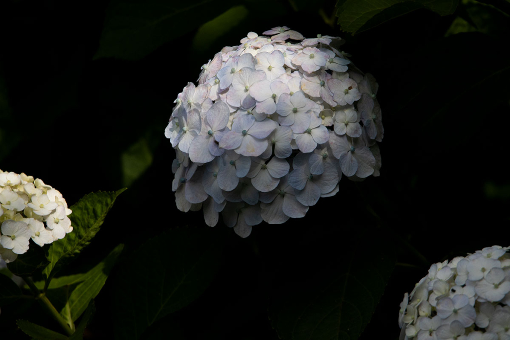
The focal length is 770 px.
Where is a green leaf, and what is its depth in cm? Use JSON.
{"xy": [81, 228], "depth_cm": 54.9}
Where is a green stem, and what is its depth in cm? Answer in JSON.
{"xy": [49, 306], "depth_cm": 54.3}
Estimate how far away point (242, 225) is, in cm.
50.7
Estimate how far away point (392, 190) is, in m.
0.642
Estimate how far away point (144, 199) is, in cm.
65.4
